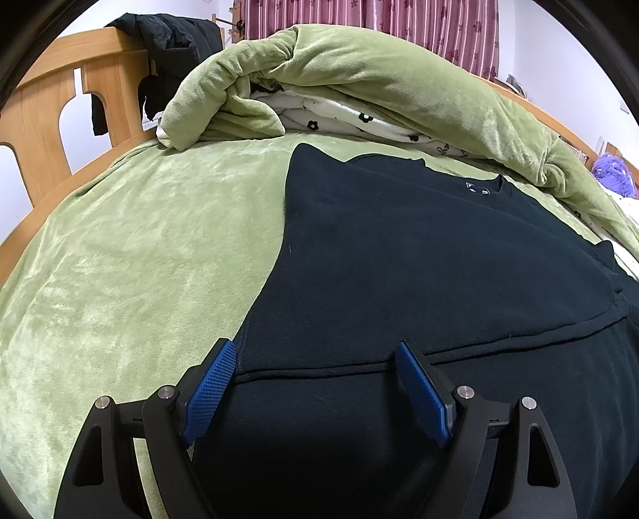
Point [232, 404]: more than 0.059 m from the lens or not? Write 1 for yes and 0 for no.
1
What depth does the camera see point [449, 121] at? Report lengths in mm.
Point [449, 121] appears at a camera distance of 335 mm.
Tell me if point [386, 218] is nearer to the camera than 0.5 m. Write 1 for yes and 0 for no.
1
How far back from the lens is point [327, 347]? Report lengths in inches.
In camera coordinates, point [327, 347] has a depth of 4.9 in.
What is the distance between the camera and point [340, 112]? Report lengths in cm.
Point [340, 112] has a depth from the camera of 38.9 cm.
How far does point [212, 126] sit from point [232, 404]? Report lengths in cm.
The estimated distance from point [212, 126] to point [232, 404] is 53.2 cm.
